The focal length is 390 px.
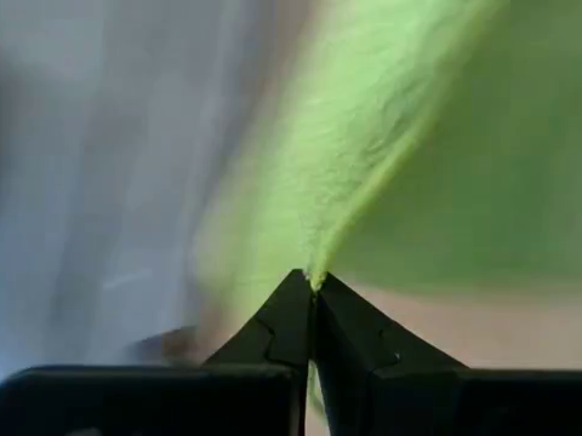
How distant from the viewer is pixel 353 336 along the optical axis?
0.229ft

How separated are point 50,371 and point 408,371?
0.150 ft

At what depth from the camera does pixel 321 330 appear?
88 mm

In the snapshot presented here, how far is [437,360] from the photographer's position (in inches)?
2.42

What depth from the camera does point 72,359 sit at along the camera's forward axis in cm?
47.3

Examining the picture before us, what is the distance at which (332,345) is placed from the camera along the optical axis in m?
0.08

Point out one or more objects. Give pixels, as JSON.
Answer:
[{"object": "lime towel", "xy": [317, 273]}]

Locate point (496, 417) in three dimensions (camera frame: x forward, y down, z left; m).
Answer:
(0.037, 0.019, -0.019)

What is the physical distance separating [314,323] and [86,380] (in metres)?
0.06

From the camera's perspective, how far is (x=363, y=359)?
6.4cm

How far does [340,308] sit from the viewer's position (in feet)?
0.27

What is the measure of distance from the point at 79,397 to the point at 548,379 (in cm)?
4.3

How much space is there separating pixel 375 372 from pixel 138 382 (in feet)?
0.12

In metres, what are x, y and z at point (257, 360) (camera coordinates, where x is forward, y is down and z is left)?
(0.060, 0.022, 0.005)

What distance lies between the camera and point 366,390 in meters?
0.06
